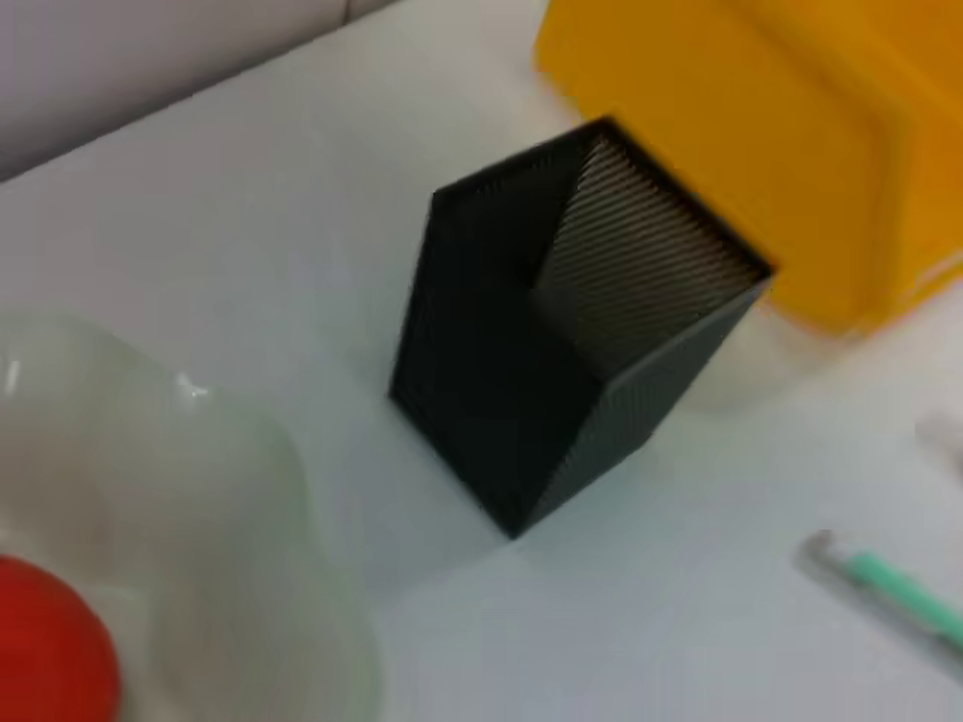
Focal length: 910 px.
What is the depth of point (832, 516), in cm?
36.5
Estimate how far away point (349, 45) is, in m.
0.459
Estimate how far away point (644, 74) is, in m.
0.402
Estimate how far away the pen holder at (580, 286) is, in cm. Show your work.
True span ≈ 12.1 cm
Edges: (427, 437), (671, 178)
Span in the image = √((671 - 427)² + (437 - 178)²) = 356 px
Depth = focal length × true span / span in the image = 910 × 12.1 / 356 = 30.9 cm
